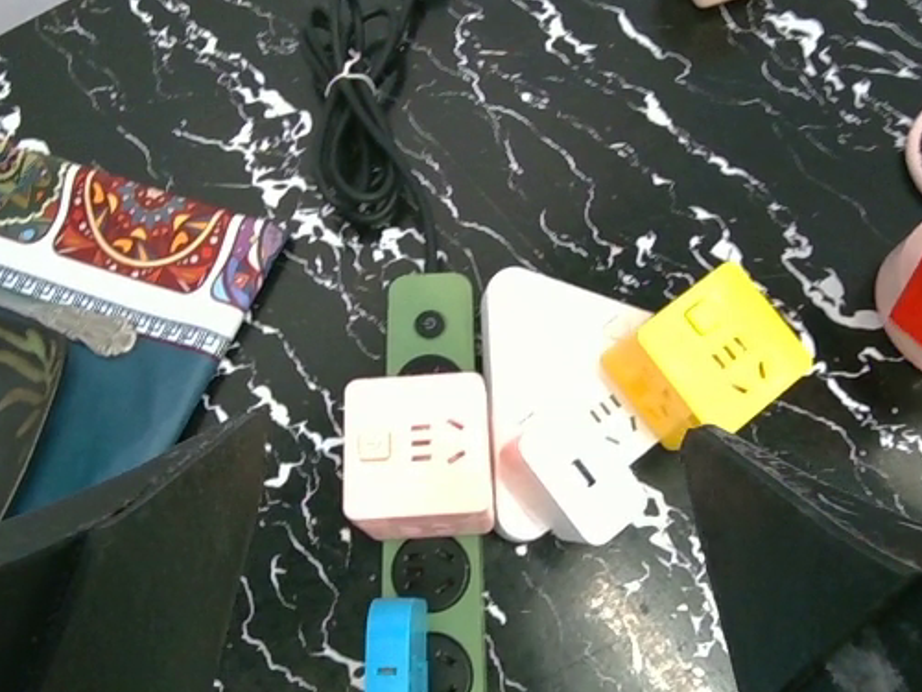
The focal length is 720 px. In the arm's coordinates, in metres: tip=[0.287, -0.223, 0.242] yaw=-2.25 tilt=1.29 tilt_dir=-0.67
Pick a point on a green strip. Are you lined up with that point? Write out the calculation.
Green strip: pixel (430, 331)
Where the gripper would land if it went straight down: (494, 573)
Offset right in the picture ≈ -0.033 m
Offset up in the picture ≈ 0.119 m
Picture right, in the arm's axes = (cos(yaw), sin(yaw)) = (cos(-2.25), sin(-2.25)) = (-0.628, -0.778)
Picture up, in the arm's axes = (-sin(yaw), cos(yaw)) = (0.778, -0.628)
Move = offset right × picture right + offset up × picture up = -0.033 × (-0.628, -0.778) + 0.119 × (0.778, -0.628) = (0.113, -0.049) m
New position = tip + move = (0.287, -0.223) + (0.113, -0.049) = (0.400, -0.272) m
Distance to move = √(0.113² + (-0.049)²) = 0.123 m
Lined up (within 0.02 m)? 0.123 ≥ 0.02, so no
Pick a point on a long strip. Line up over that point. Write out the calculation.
Long strip: pixel (439, 571)
Where the gripper would land if it went straight down: (494, 573)
Offset right in the picture ≈ -0.025 m
Offset up in the picture ≈ -0.003 m
Picture right, in the arm's axes = (cos(yaw), sin(yaw)) = (cos(-2.25), sin(-2.25)) = (-0.628, -0.778)
Picture up, in the arm's axes = (-sin(yaw), cos(yaw)) = (0.778, -0.628)
Move = offset right × picture right + offset up × picture up = -0.025 × (-0.628, -0.778) + (-0.003) × (0.778, -0.628) = (0.013, 0.021) m
New position = tip + move = (0.287, -0.223) + (0.013, 0.021) = (0.300, -0.202) m
Distance to move = √(0.013² + 0.021²) = 0.025 m
Already lined up (within 0.02 m)? 0.025 ≥ 0.02, so no
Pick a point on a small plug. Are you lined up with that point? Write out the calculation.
Small plug: pixel (393, 691)
Where the gripper would land if it went straight down: (494, 573)
Offset right in the picture ≈ -0.035 m
Offset up in the picture ≈ -0.052 m
Picture right, in the arm's axes = (cos(yaw), sin(yaw)) = (cos(-2.25), sin(-2.25)) = (-0.628, -0.778)
Picture up, in the arm's axes = (-sin(yaw), cos(yaw)) = (0.778, -0.628)
Move = offset right × picture right + offset up × picture up = -0.035 × (-0.628, -0.778) + (-0.052) × (0.778, -0.628) = (-0.018, 0.060) m
New position = tip + move = (0.287, -0.223) + (-0.018, 0.060) = (0.269, -0.163) m
Distance to move = √((-0.018)² + 0.060²) = 0.063 m
Lined up (within 0.02 m)? 0.063 ≥ 0.02, so no
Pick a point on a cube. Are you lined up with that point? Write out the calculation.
Cube: pixel (723, 351)
Where the gripper would land if it went straight down: (494, 573)
Offset right in the picture ≈ 0.099 m
Offset up in the picture ≈ 0.080 m
Picture right, in the arm's axes = (cos(yaw), sin(yaw)) = (cos(-2.25), sin(-2.25)) = (-0.628, -0.778)
Picture up, in the arm's axes = (-sin(yaw), cos(yaw)) = (0.778, -0.628)
Move = offset right × picture right + offset up × picture up = 0.099 × (-0.628, -0.778) + 0.080 × (0.778, -0.628) = (0.000, -0.127) m
New position = tip + move = (0.287, -0.223) + (0.000, -0.127) = (0.287, -0.350) m
Distance to move = √(0.000² + (-0.127)²) = 0.127 m
Lined up (within 0.02 m)? 0.127 ≥ 0.02, so no
